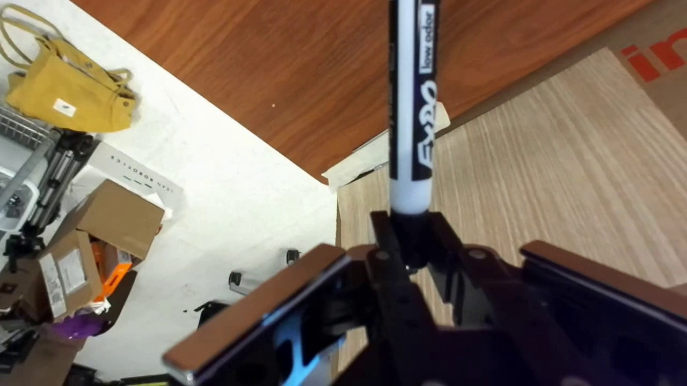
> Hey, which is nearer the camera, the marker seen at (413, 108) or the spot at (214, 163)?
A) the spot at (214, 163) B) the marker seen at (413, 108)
B
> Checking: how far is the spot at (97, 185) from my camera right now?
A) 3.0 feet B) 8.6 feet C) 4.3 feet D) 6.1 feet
C
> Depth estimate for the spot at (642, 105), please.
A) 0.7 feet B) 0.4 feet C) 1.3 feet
A
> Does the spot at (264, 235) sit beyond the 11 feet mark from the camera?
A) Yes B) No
B
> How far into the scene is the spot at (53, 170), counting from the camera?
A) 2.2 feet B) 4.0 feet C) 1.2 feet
B
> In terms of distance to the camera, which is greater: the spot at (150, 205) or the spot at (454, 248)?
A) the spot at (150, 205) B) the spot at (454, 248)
A
